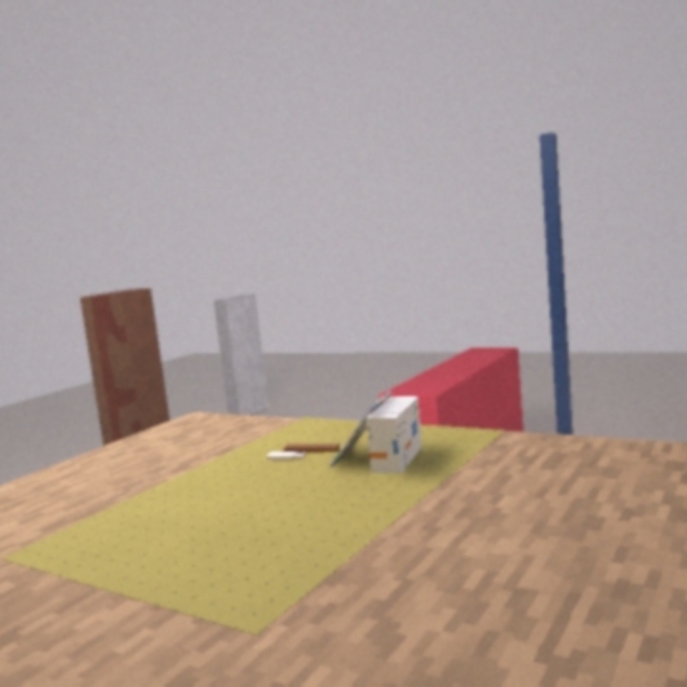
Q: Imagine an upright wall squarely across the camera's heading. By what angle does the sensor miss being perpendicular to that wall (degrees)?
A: 81
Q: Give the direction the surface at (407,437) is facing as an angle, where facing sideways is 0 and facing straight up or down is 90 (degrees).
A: 0
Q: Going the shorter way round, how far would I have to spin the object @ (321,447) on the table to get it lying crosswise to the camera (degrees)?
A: 15
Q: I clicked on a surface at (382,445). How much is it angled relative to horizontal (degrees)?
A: 90
